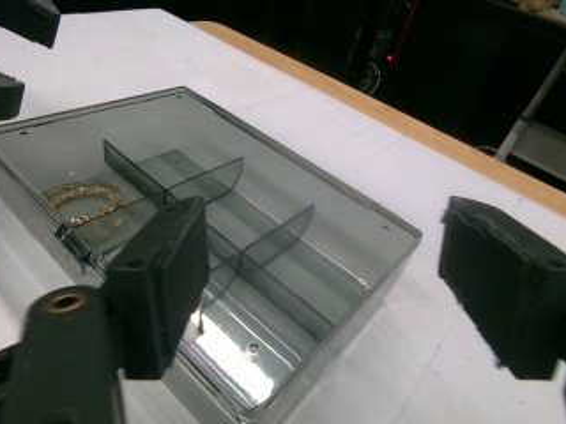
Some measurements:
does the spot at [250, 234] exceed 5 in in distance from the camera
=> yes
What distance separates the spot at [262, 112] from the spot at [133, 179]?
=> I get 16.8 cm.
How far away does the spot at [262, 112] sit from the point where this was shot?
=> The spot at [262, 112] sits about 36.2 cm away.
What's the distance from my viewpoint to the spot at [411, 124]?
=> Close to 45.1 cm.
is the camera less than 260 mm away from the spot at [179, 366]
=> yes
